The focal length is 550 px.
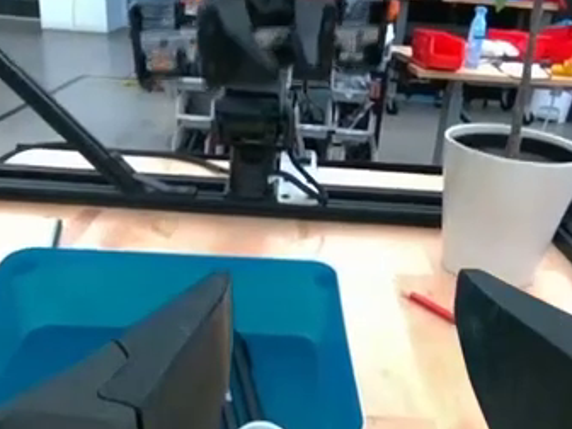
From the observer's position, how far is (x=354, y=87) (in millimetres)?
2184

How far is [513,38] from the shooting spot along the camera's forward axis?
8.038ft

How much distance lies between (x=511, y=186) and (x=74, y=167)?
0.541m

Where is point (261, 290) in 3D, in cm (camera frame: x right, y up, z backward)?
(-2.0, -6.0, -44.1)

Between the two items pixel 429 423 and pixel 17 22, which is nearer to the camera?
pixel 429 423

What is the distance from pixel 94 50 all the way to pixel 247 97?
194.47 inches

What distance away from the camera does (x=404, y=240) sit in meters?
0.624

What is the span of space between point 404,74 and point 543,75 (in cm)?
56.3

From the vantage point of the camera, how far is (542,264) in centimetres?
58.5

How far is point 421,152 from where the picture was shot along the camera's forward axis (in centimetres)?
326.9

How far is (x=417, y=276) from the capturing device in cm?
55.2

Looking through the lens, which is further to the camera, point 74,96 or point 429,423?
point 74,96

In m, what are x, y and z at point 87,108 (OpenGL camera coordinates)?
(-1.368, 0.735, -3.776)

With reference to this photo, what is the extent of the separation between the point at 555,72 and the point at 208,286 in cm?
249.2

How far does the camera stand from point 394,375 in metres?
0.420

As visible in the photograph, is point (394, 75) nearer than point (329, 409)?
No

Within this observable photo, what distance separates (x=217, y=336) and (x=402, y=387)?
0.352 metres

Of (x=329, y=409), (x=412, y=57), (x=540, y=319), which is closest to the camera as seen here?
(x=540, y=319)

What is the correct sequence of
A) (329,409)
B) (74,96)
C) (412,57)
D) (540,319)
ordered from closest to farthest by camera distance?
(540,319), (329,409), (412,57), (74,96)

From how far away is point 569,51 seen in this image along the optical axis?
231.7 cm

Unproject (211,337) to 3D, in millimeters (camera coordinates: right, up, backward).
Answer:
(-11, -19, -85)

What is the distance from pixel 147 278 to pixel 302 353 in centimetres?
13.5

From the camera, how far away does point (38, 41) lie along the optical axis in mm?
5083
